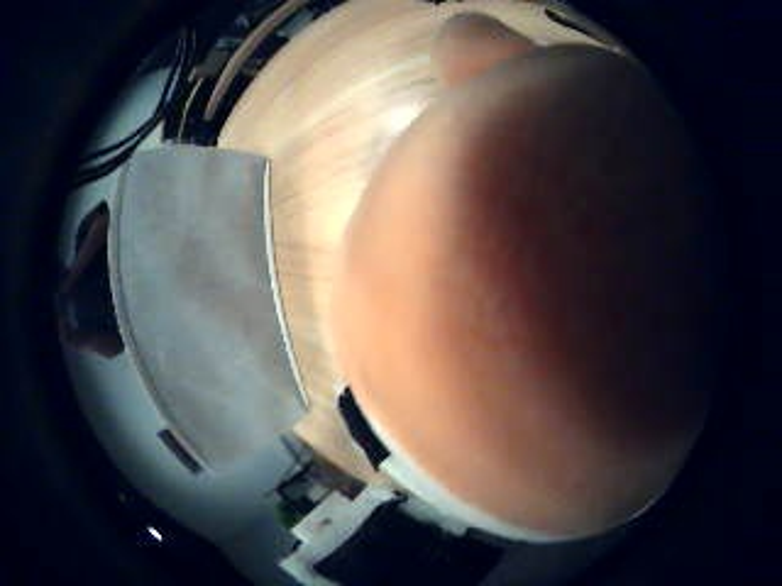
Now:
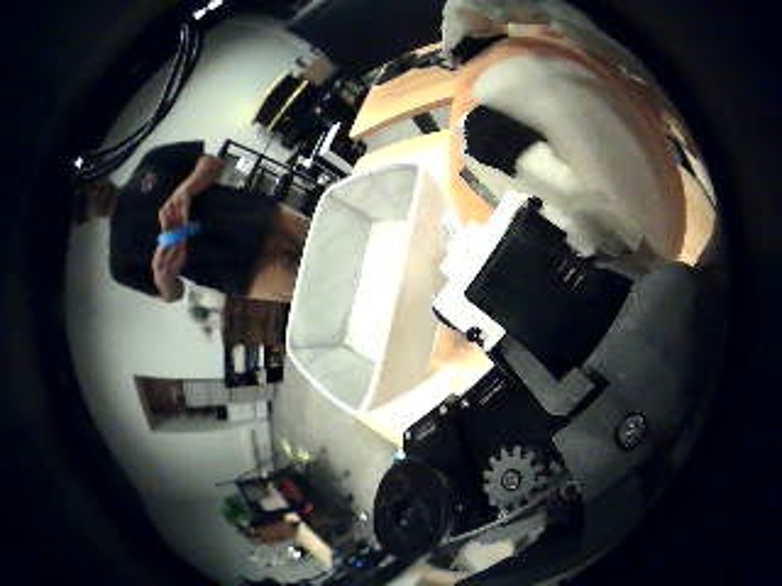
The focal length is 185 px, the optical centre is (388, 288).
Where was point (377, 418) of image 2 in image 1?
[308, 437]
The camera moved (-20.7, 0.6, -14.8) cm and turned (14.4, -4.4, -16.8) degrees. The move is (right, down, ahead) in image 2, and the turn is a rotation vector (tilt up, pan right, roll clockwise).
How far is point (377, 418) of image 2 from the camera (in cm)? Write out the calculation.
Same point in image 1: (308, 437)
Lens distortion: too large to triangulate
Depth by eye ≈ 37.4 cm
